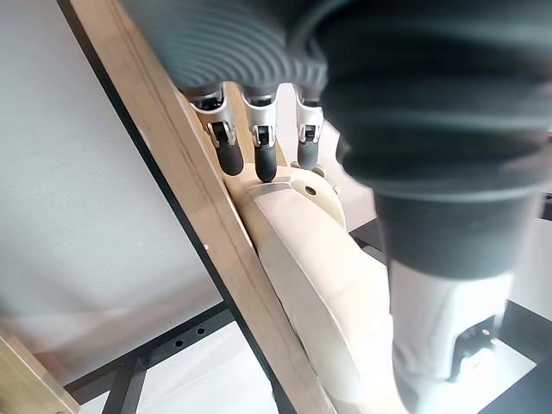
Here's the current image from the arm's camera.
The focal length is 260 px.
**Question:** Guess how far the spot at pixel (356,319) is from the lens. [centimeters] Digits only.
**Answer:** 11.3

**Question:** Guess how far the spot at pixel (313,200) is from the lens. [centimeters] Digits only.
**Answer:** 16.0

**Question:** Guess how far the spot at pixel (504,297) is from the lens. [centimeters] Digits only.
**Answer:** 6.3

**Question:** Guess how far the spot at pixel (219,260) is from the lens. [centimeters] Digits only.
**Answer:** 13.0

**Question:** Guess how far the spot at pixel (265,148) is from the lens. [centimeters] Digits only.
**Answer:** 14.6

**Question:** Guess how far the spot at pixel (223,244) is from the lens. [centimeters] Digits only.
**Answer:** 12.8

